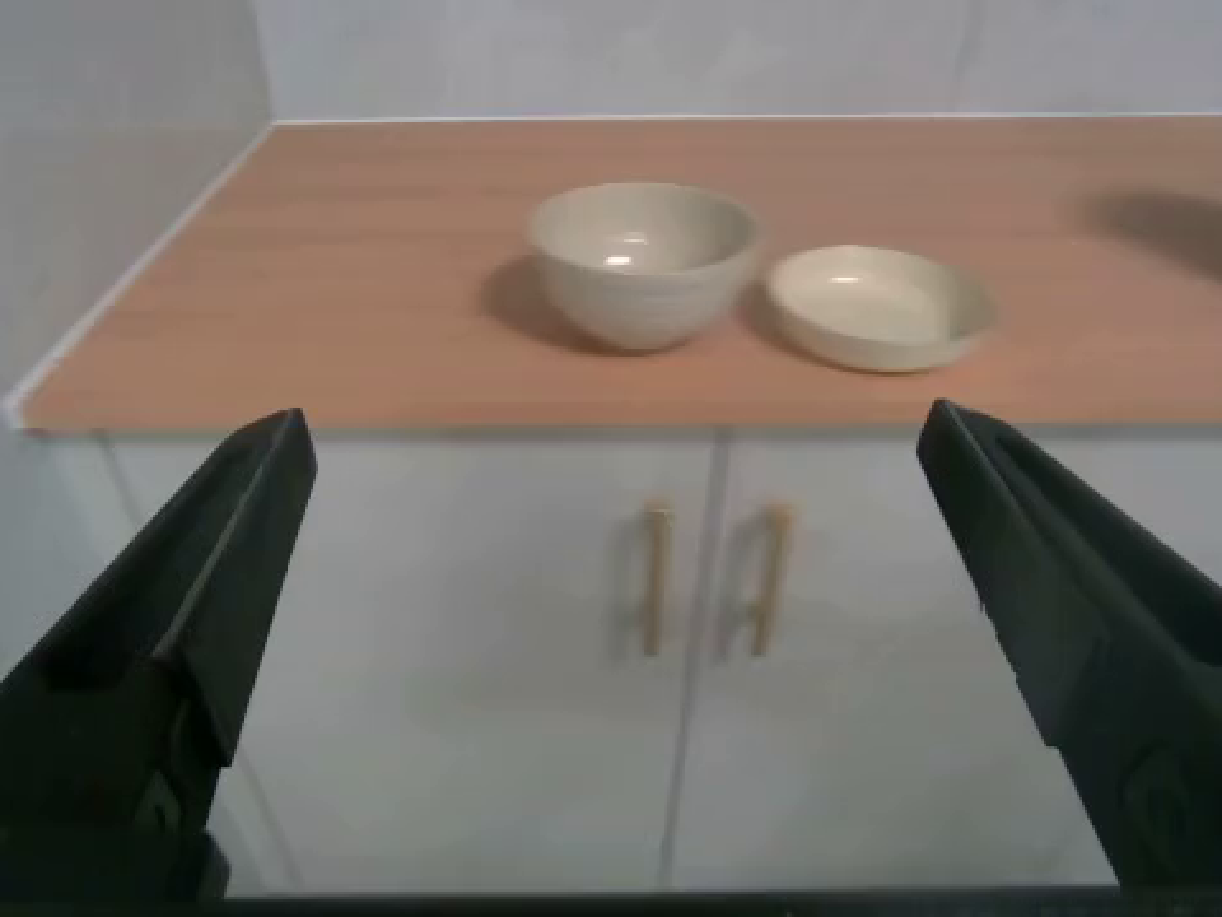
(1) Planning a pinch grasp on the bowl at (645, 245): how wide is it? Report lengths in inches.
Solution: approximately 5.0 inches
